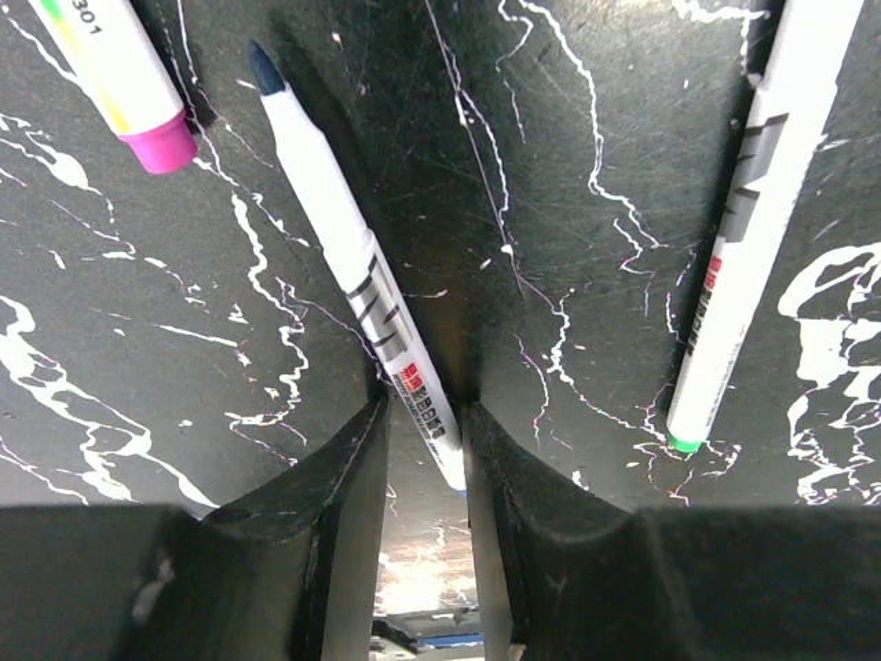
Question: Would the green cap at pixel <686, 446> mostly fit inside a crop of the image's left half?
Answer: No.

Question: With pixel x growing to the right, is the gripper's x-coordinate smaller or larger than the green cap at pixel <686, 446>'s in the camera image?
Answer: Smaller.

